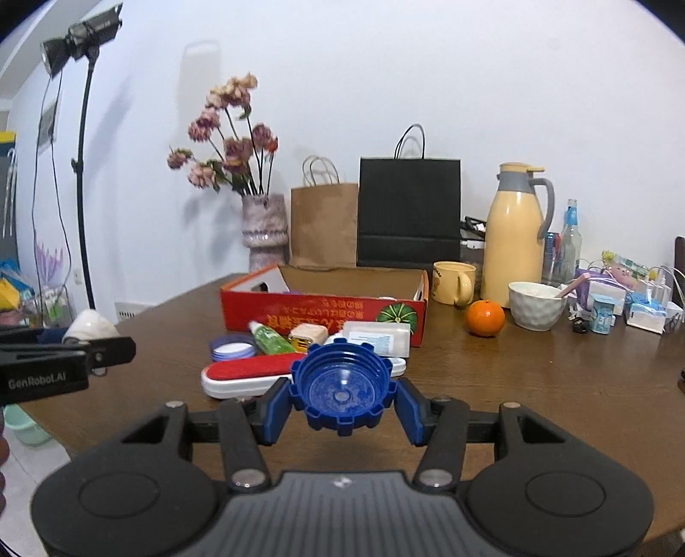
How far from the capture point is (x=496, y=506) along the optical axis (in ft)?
0.15

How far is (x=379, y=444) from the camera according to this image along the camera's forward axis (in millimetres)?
266

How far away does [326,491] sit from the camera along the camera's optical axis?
0.05 meters

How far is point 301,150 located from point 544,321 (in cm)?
78.8

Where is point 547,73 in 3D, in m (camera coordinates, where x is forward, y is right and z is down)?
(0.596, 0.603, -0.698)

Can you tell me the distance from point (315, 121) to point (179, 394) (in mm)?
829

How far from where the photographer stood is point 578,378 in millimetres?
342

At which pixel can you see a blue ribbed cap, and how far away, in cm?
(343, 388), 14.6 cm

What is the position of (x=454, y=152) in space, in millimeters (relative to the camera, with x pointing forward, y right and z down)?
(764, 302, -432)

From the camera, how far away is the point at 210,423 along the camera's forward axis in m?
0.09

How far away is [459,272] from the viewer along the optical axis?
62.0 cm

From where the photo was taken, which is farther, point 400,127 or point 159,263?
point 159,263

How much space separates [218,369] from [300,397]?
241mm

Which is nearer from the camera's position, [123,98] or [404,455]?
[404,455]

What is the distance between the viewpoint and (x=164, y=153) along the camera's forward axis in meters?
0.97

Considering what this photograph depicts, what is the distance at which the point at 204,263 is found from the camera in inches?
41.94

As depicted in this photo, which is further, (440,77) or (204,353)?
(440,77)

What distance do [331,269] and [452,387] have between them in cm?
40.9
